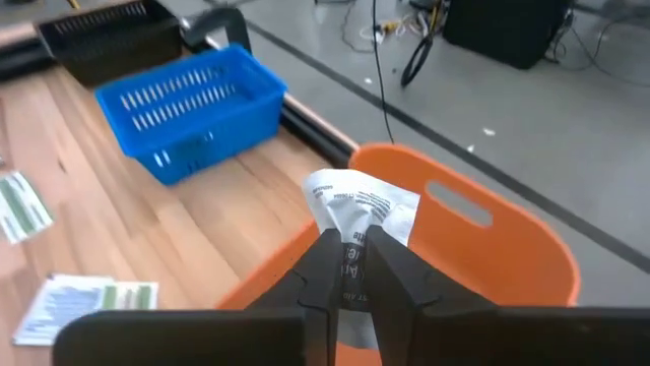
How far does the camera sit from the crumpled white packet located at <363, 208>?
Options: 1.2 cm | 10.9 cm | 2.5 cm | 5.2 cm
Answer: 10.9 cm
Set the gripper width for the blue bin located at <191, 107>: how wide is it?
Options: 15.1 cm | 67.8 cm | 32.0 cm | 143.7 cm
Answer: 15.1 cm
How far does the camera sit from the blue bin located at <191, 107>?
Options: 37.0 cm | 20.6 cm
Answer: 37.0 cm
How far is the orange bin located at <488, 239> located from the blue bin located at <191, 107>?
Options: 32.5 cm | 13.6 cm | 21.0 cm | 8.8 cm
Answer: 32.5 cm
What depth would a depth sensor at the camera report for the orange bin located at <488, 239>?
Options: 21.1 cm | 2.3 cm | 10.0 cm | 4.8 cm
Answer: 21.1 cm
